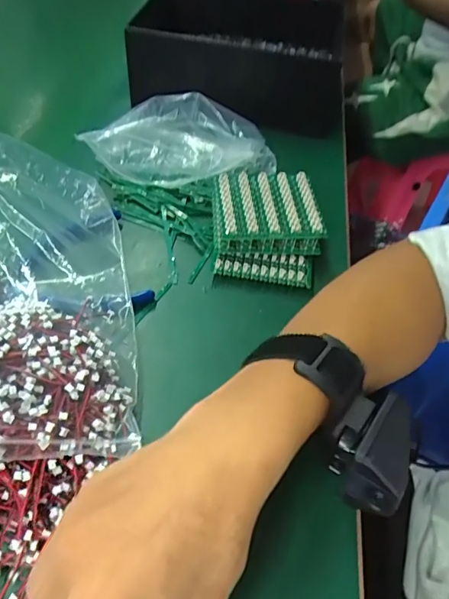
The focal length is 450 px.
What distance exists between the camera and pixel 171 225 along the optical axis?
412 mm

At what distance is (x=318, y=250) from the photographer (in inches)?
14.98

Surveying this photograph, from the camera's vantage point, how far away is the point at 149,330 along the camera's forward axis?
1.136 feet

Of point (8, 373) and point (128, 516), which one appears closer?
point (128, 516)

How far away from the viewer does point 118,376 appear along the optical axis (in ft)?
0.990

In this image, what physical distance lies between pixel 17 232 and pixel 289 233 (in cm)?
20.8

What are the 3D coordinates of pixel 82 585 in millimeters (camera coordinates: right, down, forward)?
(-54, 109, 172)

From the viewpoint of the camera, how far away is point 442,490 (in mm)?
350

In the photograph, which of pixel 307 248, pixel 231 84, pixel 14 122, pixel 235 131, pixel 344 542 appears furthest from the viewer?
pixel 14 122

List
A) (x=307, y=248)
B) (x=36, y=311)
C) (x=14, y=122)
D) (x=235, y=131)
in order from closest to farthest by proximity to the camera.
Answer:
(x=36, y=311)
(x=307, y=248)
(x=235, y=131)
(x=14, y=122)

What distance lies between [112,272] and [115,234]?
41 mm

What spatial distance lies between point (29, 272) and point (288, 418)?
0.196 meters

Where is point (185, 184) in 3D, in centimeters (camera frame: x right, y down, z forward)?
(-3.8, -11.1, 43.9)

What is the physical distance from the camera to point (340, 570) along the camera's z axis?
0.816 ft

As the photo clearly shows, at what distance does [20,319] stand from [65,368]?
0.141 ft

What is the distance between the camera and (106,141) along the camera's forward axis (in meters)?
0.442

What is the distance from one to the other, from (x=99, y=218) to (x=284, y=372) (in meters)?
0.229

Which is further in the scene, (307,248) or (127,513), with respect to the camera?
(307,248)

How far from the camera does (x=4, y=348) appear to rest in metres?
0.265

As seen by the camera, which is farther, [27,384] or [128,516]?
[27,384]

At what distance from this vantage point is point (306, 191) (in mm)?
405

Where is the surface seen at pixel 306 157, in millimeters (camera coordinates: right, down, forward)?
(87, -150, 479)

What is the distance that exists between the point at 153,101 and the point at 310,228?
195 mm
